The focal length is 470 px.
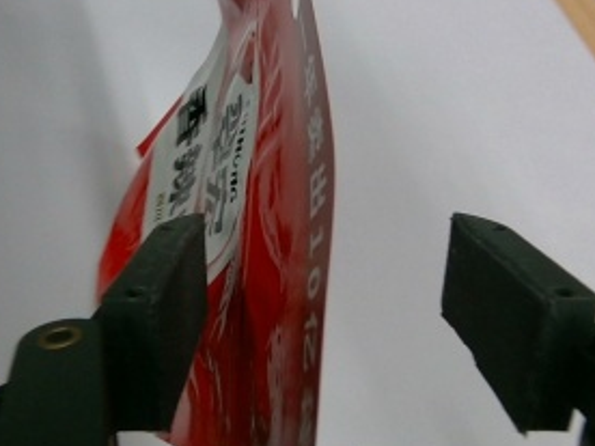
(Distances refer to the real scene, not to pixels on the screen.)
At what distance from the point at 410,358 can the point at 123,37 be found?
0.282 metres

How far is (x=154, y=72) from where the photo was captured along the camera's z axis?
0.313m

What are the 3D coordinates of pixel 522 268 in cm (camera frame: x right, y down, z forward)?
(3.8, 0.8, 8.0)

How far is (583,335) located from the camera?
0.239 ft

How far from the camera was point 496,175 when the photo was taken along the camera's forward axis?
341 mm

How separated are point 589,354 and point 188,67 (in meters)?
0.303

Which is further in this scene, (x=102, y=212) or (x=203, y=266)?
(x=102, y=212)

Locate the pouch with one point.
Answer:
[264,175]

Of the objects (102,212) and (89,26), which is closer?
(102,212)

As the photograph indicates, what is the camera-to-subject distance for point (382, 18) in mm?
379

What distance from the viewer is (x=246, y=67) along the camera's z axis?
0.142 metres

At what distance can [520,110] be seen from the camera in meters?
0.372

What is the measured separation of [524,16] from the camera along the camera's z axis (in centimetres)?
41.7

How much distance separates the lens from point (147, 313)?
0.227 feet

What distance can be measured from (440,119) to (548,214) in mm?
103

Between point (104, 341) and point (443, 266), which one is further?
point (443, 266)

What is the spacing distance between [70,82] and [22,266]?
4.86 inches

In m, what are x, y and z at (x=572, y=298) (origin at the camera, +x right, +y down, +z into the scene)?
(0.041, 0.011, 0.071)
